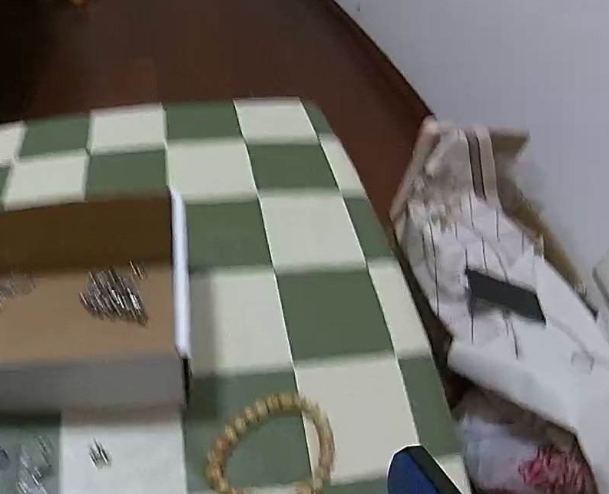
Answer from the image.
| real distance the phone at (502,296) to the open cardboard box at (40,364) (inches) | 26 |
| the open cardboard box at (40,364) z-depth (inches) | 8 |
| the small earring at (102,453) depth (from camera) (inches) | 9 |
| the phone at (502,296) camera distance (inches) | 27 |
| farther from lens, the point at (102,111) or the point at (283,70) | point at (283,70) |
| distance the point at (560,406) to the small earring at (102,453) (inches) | 21 |
